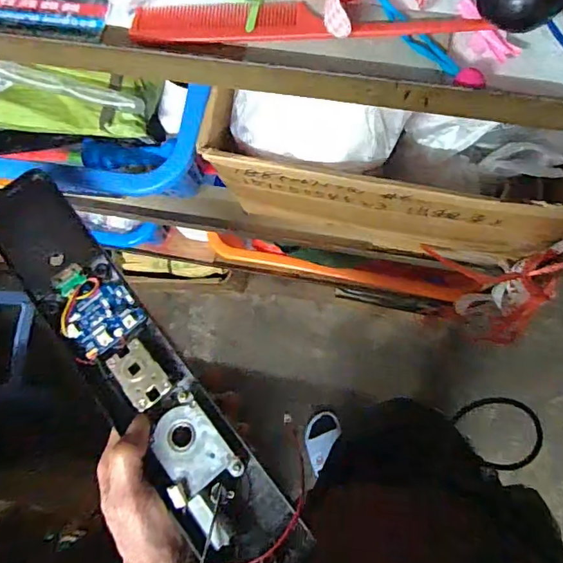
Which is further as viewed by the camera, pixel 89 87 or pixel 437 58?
pixel 89 87

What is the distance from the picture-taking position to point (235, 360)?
1.534m

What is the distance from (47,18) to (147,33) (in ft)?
0.211

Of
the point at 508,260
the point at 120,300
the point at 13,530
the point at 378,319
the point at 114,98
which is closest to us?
the point at 120,300

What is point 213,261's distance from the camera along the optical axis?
1059 mm

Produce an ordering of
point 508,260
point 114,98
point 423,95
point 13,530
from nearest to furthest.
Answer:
point 423,95
point 114,98
point 508,260
point 13,530

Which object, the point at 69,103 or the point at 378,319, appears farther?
the point at 378,319

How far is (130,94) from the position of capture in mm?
523

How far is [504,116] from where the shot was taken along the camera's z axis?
8.45 inches

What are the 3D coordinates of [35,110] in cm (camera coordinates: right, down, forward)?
(-26.8, -19.0, 54.3)

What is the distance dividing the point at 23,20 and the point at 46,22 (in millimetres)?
12

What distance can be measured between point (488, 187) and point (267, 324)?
3.662 feet

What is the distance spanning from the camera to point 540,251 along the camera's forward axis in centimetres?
53.8

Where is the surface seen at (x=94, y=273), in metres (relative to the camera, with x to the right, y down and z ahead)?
(-0.164, -0.010, 0.451)

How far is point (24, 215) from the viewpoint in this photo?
49.2 cm

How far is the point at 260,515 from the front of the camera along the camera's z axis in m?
0.400

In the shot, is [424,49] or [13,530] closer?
[424,49]

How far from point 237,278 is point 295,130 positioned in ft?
3.445

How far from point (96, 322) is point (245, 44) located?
0.291m

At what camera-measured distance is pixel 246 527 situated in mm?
401

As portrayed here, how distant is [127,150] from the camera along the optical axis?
0.587m

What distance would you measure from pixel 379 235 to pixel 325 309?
0.901 meters

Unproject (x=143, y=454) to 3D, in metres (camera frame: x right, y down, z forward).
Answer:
(-0.101, 0.127, 0.390)
